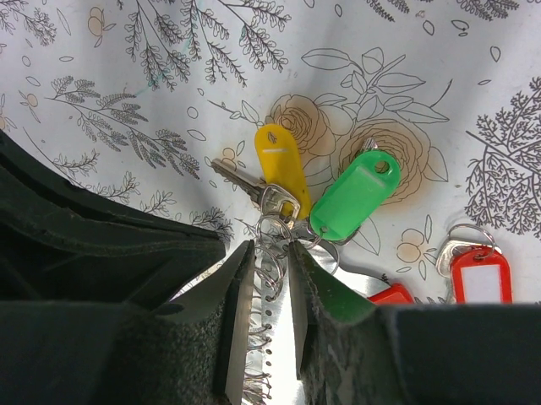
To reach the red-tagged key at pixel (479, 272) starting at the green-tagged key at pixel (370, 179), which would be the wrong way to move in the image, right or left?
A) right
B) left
B
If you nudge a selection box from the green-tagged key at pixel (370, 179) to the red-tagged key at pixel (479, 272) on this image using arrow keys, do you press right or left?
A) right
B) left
A
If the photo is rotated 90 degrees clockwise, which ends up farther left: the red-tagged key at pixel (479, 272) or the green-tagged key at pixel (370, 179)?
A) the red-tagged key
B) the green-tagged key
A
